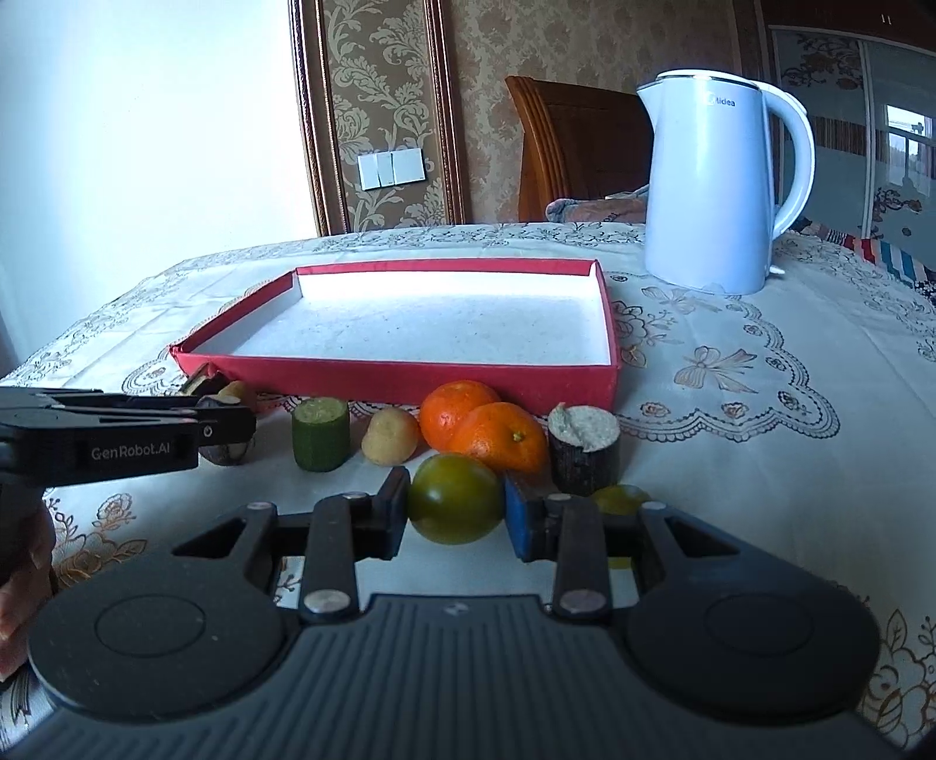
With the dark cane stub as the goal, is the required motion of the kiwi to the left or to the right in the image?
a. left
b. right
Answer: b
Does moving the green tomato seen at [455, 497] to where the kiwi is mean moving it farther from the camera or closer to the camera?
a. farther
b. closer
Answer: a
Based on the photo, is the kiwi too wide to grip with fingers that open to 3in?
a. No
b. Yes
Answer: a
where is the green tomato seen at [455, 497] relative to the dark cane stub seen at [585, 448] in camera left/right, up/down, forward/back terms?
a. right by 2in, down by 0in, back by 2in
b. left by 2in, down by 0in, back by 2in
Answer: b
